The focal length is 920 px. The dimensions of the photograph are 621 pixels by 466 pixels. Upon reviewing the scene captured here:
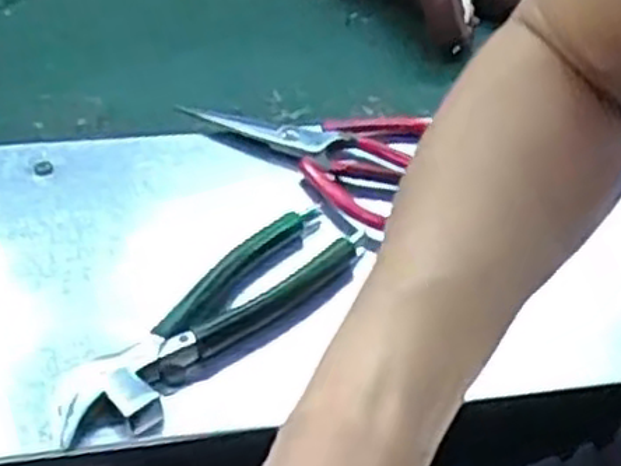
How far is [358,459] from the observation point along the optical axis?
0.719ft

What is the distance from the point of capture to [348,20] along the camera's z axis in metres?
0.76

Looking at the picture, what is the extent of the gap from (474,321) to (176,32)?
51.8 centimetres

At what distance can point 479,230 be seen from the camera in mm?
293

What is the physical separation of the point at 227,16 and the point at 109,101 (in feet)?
0.47

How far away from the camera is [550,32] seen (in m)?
0.34

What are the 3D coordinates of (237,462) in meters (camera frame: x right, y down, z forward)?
(-0.035, 0.110, 0.439)

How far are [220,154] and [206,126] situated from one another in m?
0.02

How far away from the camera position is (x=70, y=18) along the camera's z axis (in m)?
0.74

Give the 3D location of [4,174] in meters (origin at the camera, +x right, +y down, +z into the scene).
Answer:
(-0.178, -0.034, 0.554)

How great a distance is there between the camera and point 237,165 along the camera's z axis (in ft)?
1.85

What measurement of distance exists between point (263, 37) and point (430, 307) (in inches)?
20.37

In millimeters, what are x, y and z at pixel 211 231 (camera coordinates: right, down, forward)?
(-60, 0, 572)

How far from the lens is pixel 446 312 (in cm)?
25.8

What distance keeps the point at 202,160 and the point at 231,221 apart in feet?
0.14

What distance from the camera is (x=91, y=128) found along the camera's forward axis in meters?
0.65

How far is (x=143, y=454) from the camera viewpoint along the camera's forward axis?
0.42 m
